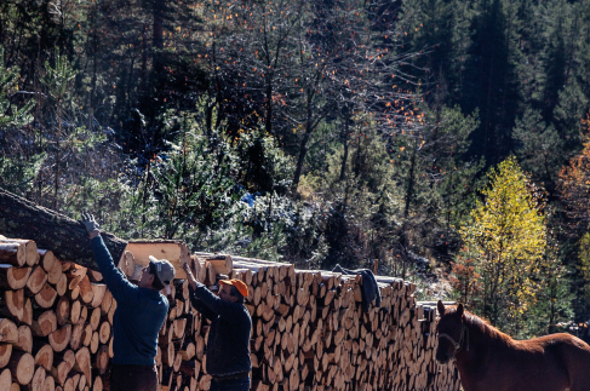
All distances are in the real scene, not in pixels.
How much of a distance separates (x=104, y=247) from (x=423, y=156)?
100.0 feet

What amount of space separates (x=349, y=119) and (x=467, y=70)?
38.3m

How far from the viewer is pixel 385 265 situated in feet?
91.8

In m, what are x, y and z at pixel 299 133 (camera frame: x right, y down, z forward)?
(0.14, -2.12, 27.45)

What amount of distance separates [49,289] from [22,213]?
806 mm

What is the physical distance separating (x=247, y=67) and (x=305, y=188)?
5.49 m

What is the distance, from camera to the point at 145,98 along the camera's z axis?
2337 cm

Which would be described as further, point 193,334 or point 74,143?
point 74,143

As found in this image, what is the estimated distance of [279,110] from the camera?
2654 cm

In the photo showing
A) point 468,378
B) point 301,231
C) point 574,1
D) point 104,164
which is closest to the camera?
point 468,378

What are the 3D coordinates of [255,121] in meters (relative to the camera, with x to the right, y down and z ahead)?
(-1.33, -2.40, 25.77)

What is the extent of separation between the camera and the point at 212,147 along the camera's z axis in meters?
17.7

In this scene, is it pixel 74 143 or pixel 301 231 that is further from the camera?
pixel 301 231

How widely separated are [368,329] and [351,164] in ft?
57.2

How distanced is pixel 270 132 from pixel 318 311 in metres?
13.4

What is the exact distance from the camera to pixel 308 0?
2652 cm

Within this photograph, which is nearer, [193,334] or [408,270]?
[193,334]

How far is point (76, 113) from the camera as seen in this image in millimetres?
17765

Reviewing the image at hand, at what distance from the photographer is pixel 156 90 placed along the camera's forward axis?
23240mm

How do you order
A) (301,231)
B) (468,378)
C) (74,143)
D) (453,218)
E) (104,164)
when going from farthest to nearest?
(453,218) > (301,231) > (104,164) > (74,143) > (468,378)

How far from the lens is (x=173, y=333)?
830cm

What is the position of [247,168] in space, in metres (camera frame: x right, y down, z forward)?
(-1.33, -0.73, 21.84)

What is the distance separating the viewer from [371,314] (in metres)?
13.6
